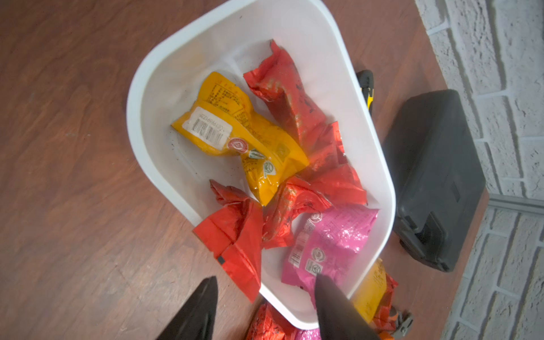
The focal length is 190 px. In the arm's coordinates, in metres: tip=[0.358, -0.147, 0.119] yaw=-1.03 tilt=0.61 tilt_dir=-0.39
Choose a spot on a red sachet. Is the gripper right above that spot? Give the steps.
Red sachet: at (236, 238)
Where the gripper would land: (252, 262)
Gap right in the picture ≈ -0.008 m
Gap up in the picture ≈ 0.013 m
Picture right, in the arm's axes = (cos(yaw), sin(yaw)) = (cos(-1.03), sin(-1.03)) = (0.515, -0.857)
Picture up, in the arm's axes = (-sin(yaw), cos(yaw)) = (0.857, 0.515)
Move = gap right · picture right + gap up · picture up = -0.008 · (0.515, -0.857) + 0.013 · (0.857, 0.515) = (0.007, 0.014) m
Target = tip + move = (0.358, -0.147) + (0.007, 0.014) = (0.365, -0.133) m
Distance to move = √(0.007² + 0.014²) = 0.016 m
Lined up (within 0.02 m)? 0.016 < 0.02, so yes
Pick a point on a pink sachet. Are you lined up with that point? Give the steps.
Pink sachet: at (326, 244)
Where the gripper would land: (252, 262)
Gap right in the picture ≈ 0.109 m
Gap up in the picture ≈ -0.035 m (measured parallel to the ground, though from here the point appears above the landing spot)
Picture right, in the arm's axes = (cos(yaw), sin(yaw)) = (cos(-1.03), sin(-1.03)) = (0.515, -0.857)
Picture up, in the arm's axes = (-sin(yaw), cos(yaw)) = (0.857, 0.515)
Move = gap right · picture right + gap up · picture up = 0.109 · (0.515, -0.857) + (-0.035) · (0.857, 0.515) = (0.026, -0.111) m
Target = tip + move = (0.358, -0.147) + (0.026, -0.111) = (0.384, -0.258) m
Distance to move = √(0.026² + (-0.111)²) = 0.114 m
Lined up (within 0.02 m)? 0.114 ≥ 0.02, so no
